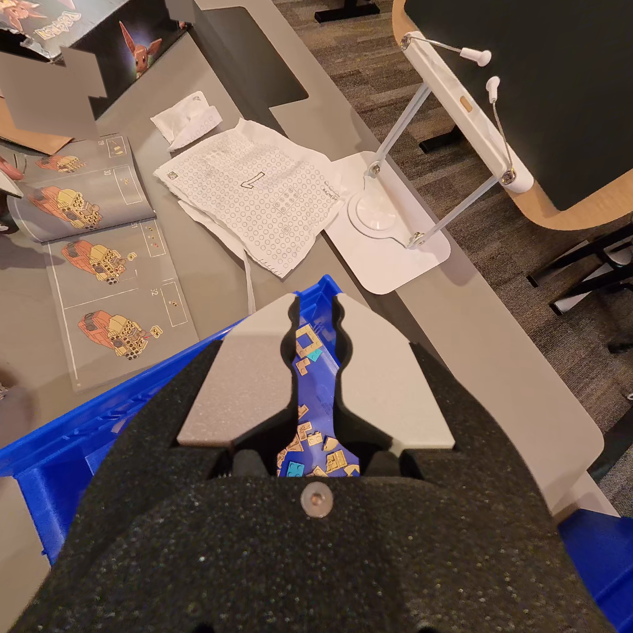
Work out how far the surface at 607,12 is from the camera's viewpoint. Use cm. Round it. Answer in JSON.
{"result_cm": 18}
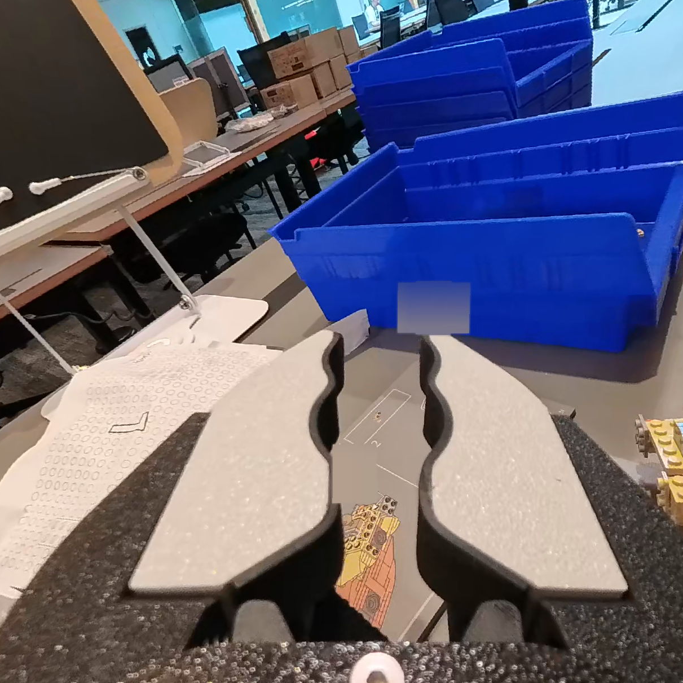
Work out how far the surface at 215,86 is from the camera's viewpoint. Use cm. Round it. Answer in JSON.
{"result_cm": 284}
